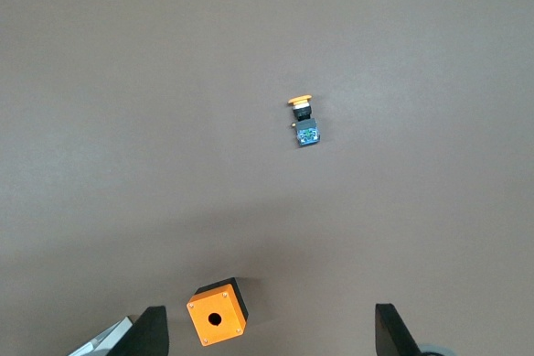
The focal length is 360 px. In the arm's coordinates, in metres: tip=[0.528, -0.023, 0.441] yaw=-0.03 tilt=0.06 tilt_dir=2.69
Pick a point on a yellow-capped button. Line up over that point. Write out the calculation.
Yellow-capped button: at (304, 120)
Where the gripper would land: (299, 193)
Offset right in the picture ≈ 0.011 m
Offset up in the picture ≈ 0.120 m
Picture right, in the arm's axes = (cos(yaw), sin(yaw)) = (cos(-0.03), sin(-0.03)) = (1.000, -0.030)
Picture up, in the arm's axes = (-sin(yaw), cos(yaw)) = (0.030, 1.000)
Move = offset right × picture right + offset up × picture up = 0.011 × (1.000, -0.030) + 0.120 × (0.030, 1.000) = (0.015, 0.120) m
New position = tip + move = (0.528, -0.023) + (0.015, 0.120) = (0.543, 0.097) m
Length of the move = √(0.015² + 0.120²) = 0.121 m
Already lined up (within 0.02 m)? 0.121 ≥ 0.02, so no
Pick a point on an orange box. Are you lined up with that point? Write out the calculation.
Orange box: at (218, 312)
Where the gripper would land: (299, 193)
Offset right in the picture ≈ -0.130 m
Offset up in the picture ≈ -0.183 m
Picture right, in the arm's axes = (cos(yaw), sin(yaw)) = (cos(-0.03), sin(-0.03)) = (1.000, -0.030)
Picture up, in the arm's axes = (-sin(yaw), cos(yaw)) = (0.030, 1.000)
Move = offset right × picture right + offset up × picture up = -0.130 × (1.000, -0.030) + (-0.183) × (0.030, 1.000) = (-0.135, -0.179) m
New position = tip + move = (0.528, -0.023) + (-0.135, -0.179) = (0.393, -0.202) m
Length of the move = √((-0.135)² + (-0.179)²) = 0.224 m
Lined up (within 0.02 m)? 0.224 ≥ 0.02, so no
